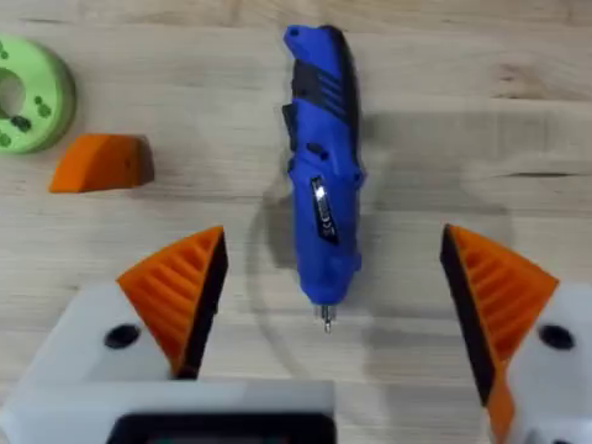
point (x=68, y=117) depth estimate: 36cm
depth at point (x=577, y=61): 33cm
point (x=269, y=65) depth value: 35cm
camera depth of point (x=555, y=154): 34cm
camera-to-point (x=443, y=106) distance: 34cm
